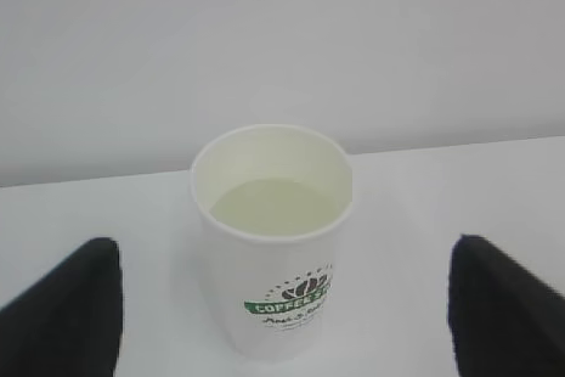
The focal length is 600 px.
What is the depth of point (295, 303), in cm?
30.6
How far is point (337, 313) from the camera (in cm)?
37.1
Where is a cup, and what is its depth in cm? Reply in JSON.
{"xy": [272, 241], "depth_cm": 26.7}
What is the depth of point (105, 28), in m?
0.419
